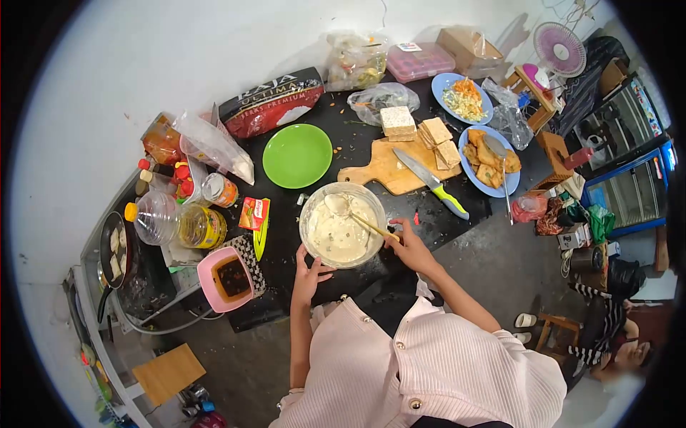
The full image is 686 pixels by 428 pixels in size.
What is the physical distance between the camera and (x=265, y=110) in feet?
1.64

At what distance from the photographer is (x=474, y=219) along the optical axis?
0.53 meters

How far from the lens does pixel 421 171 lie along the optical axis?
52.1cm

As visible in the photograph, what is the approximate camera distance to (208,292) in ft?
1.44

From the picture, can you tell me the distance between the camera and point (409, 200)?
0.53 m

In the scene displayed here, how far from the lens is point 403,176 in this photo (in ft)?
1.71

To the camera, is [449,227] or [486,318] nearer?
[486,318]

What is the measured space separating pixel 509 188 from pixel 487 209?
0.10 m

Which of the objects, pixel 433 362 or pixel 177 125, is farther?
pixel 177 125

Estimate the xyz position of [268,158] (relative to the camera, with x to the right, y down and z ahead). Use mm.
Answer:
(-199, -153, 509)

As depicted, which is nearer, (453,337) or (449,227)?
(453,337)

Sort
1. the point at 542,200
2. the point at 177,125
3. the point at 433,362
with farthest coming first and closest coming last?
the point at 542,200 → the point at 177,125 → the point at 433,362

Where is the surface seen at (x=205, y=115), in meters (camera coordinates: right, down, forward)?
(-0.365, -0.268, 0.426)

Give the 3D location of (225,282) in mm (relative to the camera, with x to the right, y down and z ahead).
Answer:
(-310, 159, 480)

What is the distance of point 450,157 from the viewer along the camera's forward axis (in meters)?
0.50

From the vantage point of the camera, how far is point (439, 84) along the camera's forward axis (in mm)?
572

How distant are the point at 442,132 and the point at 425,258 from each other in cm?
34.0

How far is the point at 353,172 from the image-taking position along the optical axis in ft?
1.75

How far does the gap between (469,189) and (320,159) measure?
0.40 m

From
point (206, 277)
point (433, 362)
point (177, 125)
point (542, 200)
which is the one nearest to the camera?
point (433, 362)

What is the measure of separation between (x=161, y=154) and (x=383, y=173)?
0.65 meters

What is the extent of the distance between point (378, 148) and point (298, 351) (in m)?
0.51

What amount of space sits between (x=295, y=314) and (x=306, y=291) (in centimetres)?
5.1
